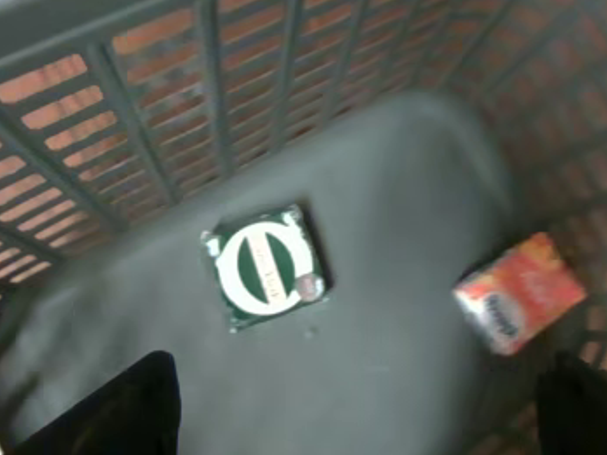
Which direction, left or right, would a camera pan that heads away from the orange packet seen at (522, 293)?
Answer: Left
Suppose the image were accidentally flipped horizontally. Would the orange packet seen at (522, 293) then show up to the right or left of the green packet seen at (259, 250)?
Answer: Left
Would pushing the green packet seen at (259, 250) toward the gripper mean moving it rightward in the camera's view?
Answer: Yes
